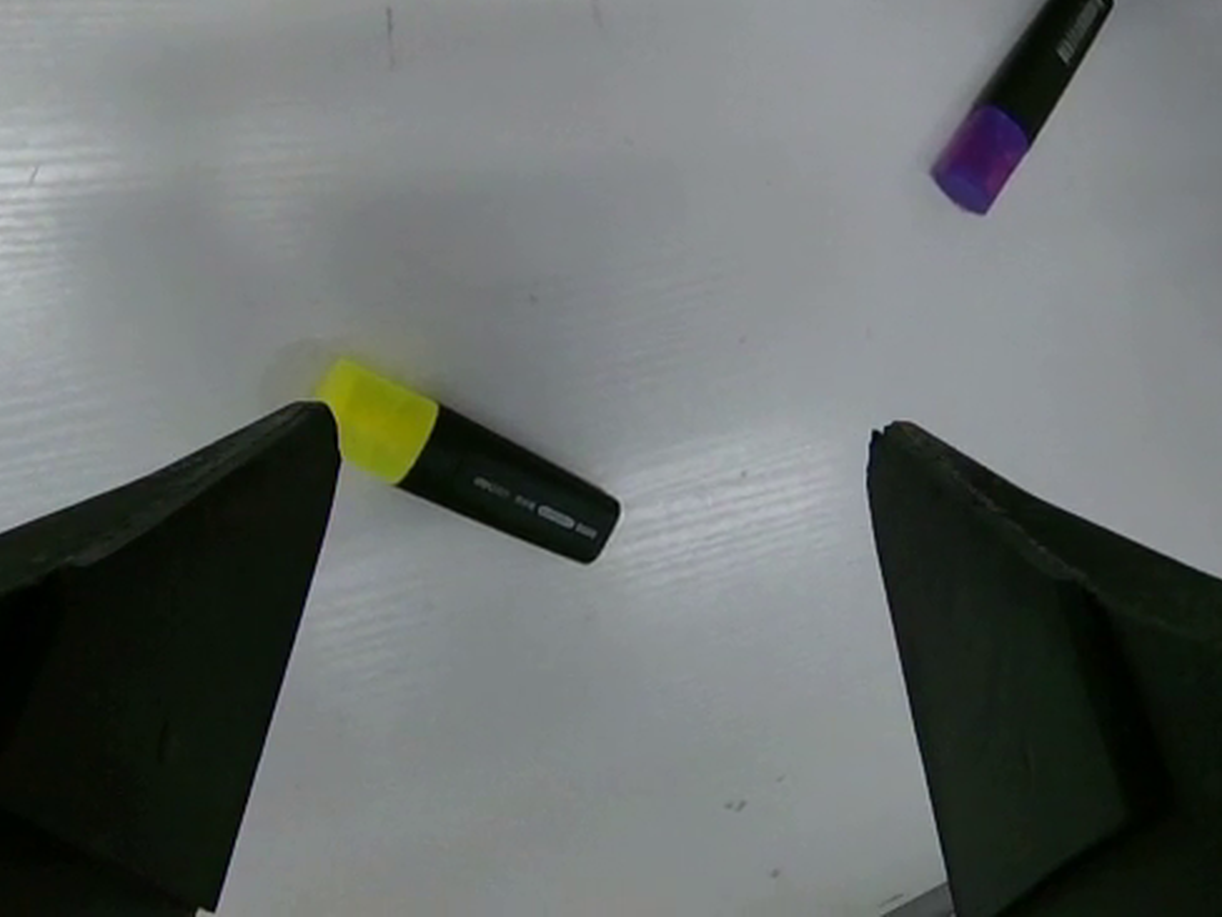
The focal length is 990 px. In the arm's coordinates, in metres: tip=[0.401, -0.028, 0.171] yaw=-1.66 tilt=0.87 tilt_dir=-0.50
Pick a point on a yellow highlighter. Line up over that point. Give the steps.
Yellow highlighter: pixel (462, 474)
Where the gripper would land: (388, 328)
Error right in the image: about 0.018 m
Error up in the image: about -0.043 m
Image right, in the arm's axes = (cos(yaw), sin(yaw)) = (cos(-1.66), sin(-1.66)) = (-0.089, -0.996)
Image up, in the arm's axes = (-sin(yaw), cos(yaw)) = (0.996, -0.089)
Move = error right * image right + error up * image up = 0.018 * (-0.089, -0.996) + (-0.043) * (0.996, -0.089) = (-0.044, -0.014) m
New position = tip + move = (0.401, -0.028) + (-0.044, -0.014) = (0.357, -0.042) m
Distance to move = sqrt((-0.044)^2 + (-0.014)^2) = 0.046 m
Lined up already (within 0.02 m)? 0.046 >= 0.02, so no
